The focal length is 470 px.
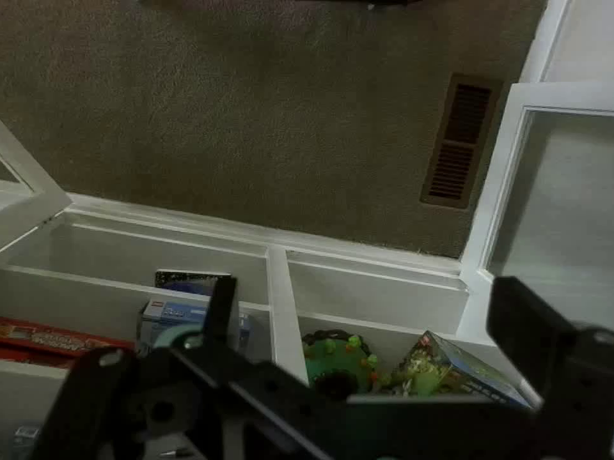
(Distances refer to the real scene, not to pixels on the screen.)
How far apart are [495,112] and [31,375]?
1.150m

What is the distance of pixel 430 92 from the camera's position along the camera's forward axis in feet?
3.884

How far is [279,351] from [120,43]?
0.831 metres

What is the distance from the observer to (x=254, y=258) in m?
1.162

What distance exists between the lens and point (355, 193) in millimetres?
1252

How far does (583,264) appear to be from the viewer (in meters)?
0.937

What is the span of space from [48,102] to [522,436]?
1.272m

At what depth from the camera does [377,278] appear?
121.9 cm

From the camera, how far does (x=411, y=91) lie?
46.41 inches

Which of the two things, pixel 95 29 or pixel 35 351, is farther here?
pixel 95 29

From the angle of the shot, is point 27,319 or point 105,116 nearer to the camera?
point 27,319

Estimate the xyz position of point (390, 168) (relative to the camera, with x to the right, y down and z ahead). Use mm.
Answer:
(215, -159, 1239)

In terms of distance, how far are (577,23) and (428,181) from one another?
46.3cm

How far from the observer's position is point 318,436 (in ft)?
0.255

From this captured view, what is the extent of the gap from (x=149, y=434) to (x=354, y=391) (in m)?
0.818

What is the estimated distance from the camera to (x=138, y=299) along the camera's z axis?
85.8 centimetres

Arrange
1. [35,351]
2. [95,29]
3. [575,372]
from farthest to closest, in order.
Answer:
[95,29] → [35,351] → [575,372]

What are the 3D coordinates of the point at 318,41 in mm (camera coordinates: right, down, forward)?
(25, -448, 1120)

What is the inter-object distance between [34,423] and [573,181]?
105.0cm

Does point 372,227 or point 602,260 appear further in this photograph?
point 372,227

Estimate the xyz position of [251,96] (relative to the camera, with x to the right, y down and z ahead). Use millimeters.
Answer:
(-137, -329, 1146)

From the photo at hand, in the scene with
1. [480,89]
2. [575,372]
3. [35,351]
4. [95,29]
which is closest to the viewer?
[575,372]

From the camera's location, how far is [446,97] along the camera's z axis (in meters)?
1.193
